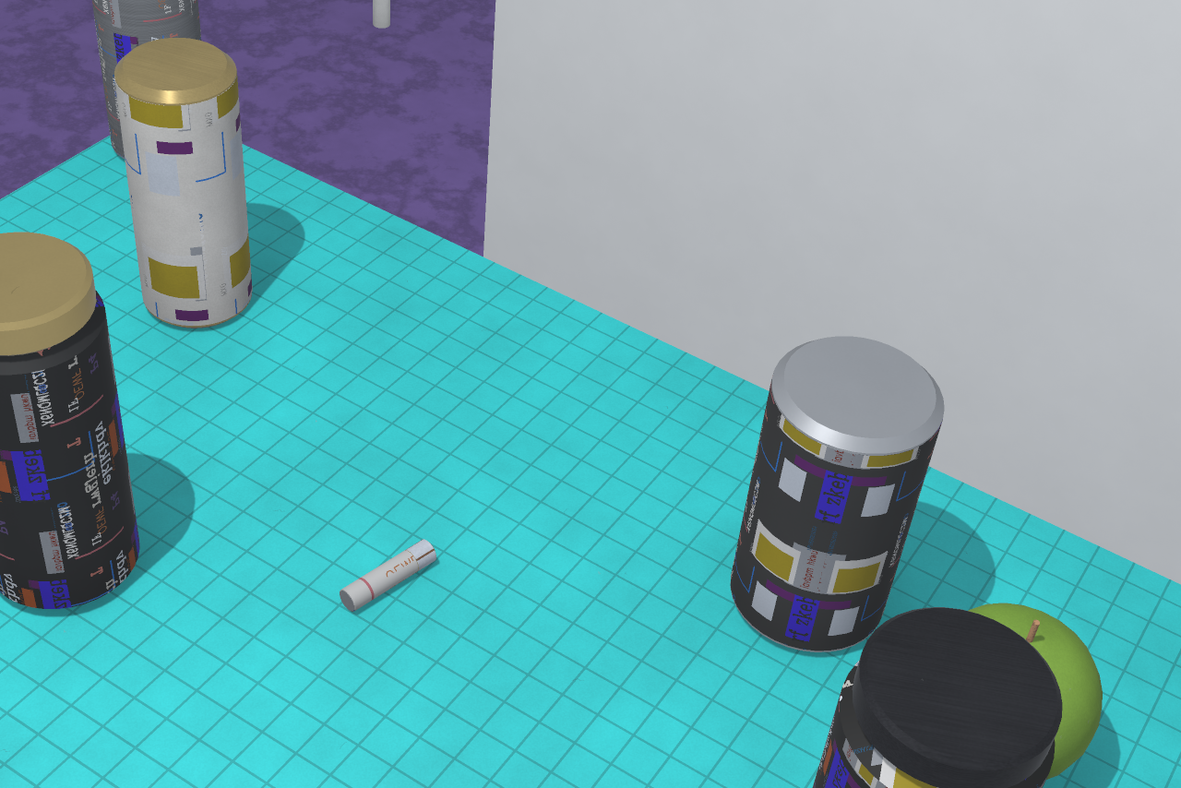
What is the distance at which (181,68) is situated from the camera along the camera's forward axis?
72.6 centimetres

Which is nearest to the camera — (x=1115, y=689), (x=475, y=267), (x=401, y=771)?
(x=401, y=771)

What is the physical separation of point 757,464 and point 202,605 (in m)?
0.234

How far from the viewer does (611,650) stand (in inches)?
26.54

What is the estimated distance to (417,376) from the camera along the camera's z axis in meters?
0.789

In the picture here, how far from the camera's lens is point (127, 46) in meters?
0.844

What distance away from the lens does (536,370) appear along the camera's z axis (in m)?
0.799

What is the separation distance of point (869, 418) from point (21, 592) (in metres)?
0.340

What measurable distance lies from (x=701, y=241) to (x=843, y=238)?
4.84 inches

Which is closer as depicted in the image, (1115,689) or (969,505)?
(1115,689)

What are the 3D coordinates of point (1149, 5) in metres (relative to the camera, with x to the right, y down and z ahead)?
(0.328, -0.228, 0.966)

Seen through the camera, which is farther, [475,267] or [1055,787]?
[475,267]

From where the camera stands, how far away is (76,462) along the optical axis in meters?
0.614

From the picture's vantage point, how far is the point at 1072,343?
3.681 ft

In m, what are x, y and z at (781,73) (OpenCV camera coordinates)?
(0.131, -0.221, 1.133)

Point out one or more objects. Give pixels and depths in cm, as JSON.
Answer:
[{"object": "can", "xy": [833, 491], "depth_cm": 61.6}]

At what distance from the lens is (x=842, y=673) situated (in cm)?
67.5

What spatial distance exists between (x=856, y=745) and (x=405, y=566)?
0.832ft
